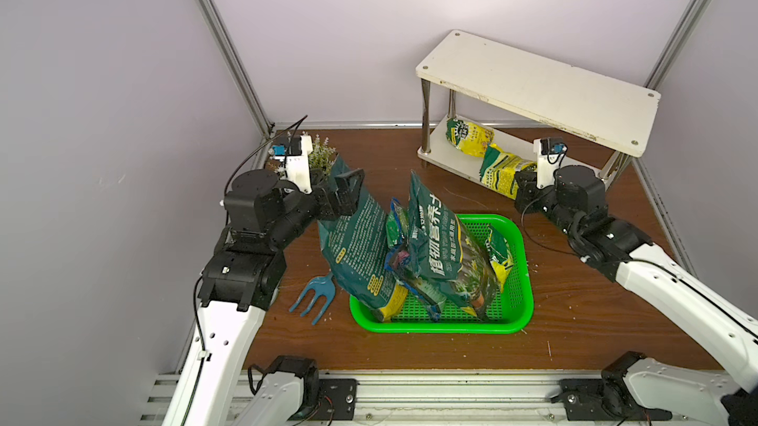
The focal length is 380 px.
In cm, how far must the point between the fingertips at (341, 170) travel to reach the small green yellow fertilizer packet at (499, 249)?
39.9
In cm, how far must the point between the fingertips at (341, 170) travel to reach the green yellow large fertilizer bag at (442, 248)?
24.0
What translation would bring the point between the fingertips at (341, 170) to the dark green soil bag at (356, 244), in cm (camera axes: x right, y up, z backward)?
2.0, -14.2, -3.7
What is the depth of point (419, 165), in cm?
112.9
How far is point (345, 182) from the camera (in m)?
0.592
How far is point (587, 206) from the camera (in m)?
0.562
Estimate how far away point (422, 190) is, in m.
0.752
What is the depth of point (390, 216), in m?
0.782
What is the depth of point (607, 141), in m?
0.724
